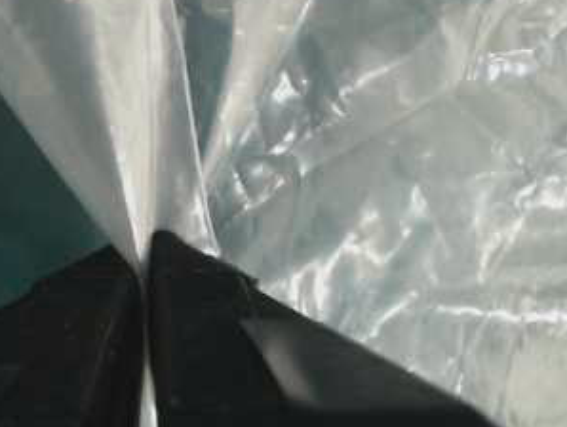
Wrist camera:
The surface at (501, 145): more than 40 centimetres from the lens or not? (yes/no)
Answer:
No.
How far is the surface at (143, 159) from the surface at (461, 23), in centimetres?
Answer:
6.4
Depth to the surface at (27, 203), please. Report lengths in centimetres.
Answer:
16.0
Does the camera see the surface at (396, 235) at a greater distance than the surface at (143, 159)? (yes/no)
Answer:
Yes.
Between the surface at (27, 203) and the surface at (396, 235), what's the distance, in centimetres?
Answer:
7.0
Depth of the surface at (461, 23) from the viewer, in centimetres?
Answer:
20.7
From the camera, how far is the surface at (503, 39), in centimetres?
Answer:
21.4
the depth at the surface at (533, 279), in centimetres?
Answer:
22.8
